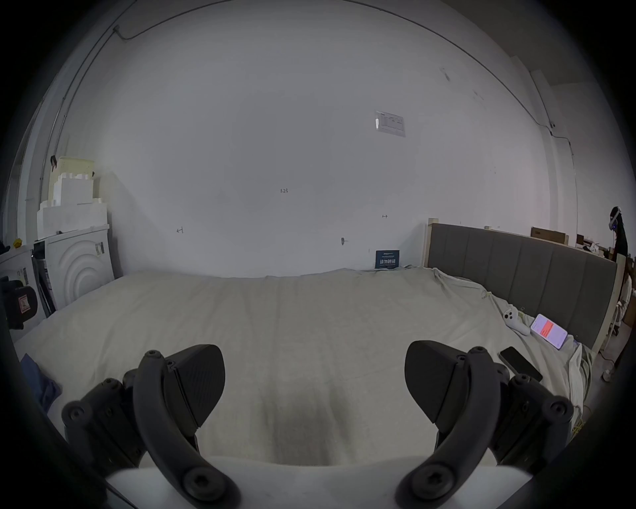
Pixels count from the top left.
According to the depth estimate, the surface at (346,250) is 110 centimeters from the camera.
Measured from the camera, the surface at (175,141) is 78 centimeters away.
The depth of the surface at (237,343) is 42 centimeters.
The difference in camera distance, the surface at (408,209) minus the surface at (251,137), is 24 centimeters.
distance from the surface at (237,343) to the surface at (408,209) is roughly 118 centimeters
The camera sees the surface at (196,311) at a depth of 54 centimeters.
